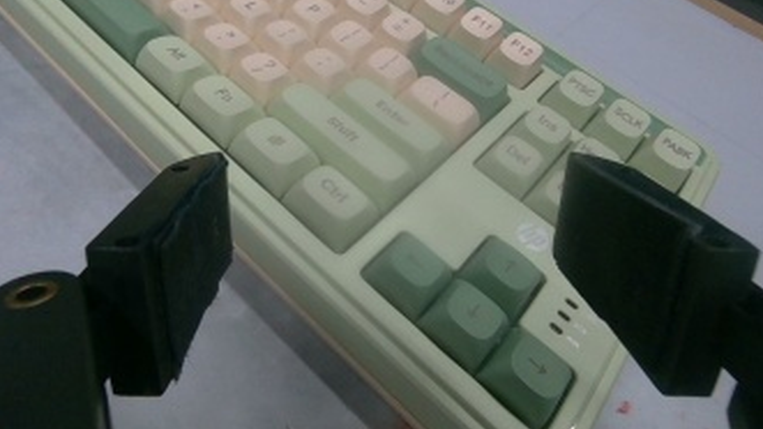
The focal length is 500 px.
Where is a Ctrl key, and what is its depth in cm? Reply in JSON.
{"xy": [326, 199], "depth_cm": 13.7}
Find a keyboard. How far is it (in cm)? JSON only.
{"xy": [261, 42], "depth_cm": 17.7}
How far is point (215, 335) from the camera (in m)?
0.14
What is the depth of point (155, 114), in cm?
15.3
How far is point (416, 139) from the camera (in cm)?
15.7
